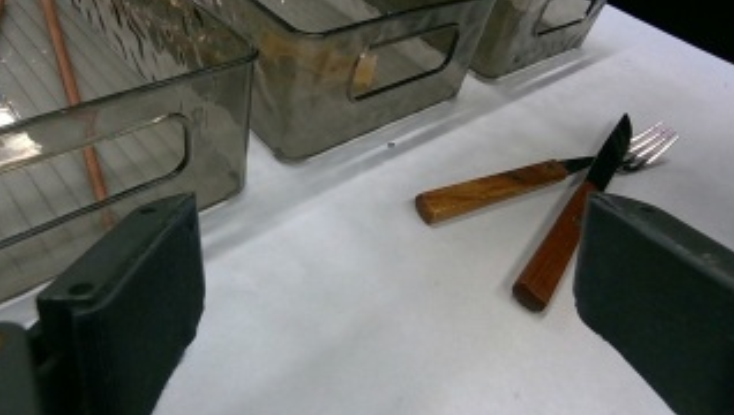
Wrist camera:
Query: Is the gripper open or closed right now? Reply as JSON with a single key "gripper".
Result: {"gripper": "open"}
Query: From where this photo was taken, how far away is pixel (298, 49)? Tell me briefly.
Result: Somewhere near 8.4 inches.
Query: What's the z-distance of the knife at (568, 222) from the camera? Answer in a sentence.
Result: The camera is 10.2 inches from the knife at (568, 222).
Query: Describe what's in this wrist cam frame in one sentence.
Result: A knife and a fork with wooden handles lie crossed on a white surface between two dark gripper fingers, with smoky transparent plastic bins behind them.
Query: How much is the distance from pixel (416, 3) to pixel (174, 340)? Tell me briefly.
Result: ~12.3 inches
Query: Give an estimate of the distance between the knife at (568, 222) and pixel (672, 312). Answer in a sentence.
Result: That's roughly 7.4 inches.
